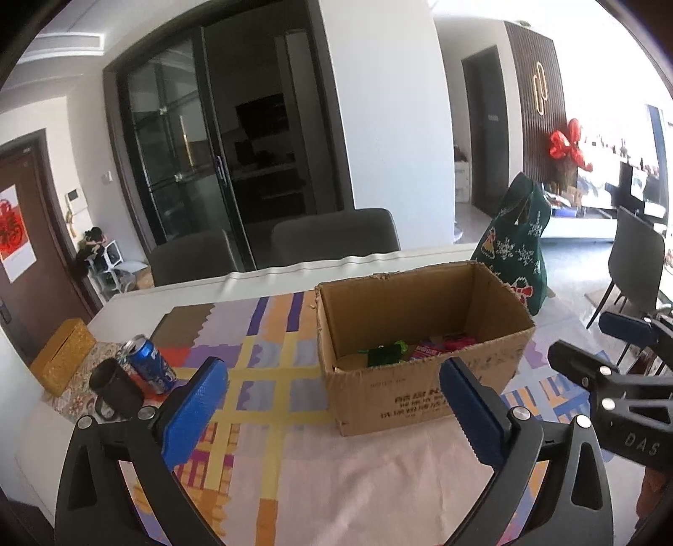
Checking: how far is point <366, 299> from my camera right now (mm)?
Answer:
Approximately 348 mm.
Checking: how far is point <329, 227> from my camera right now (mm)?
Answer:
Approximately 736 mm.
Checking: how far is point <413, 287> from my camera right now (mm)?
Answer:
Approximately 342 mm.
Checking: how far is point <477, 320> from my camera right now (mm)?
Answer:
Approximately 351 mm.
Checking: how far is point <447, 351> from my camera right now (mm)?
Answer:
Approximately 366 mm.
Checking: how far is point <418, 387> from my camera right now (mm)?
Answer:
Approximately 236 mm.
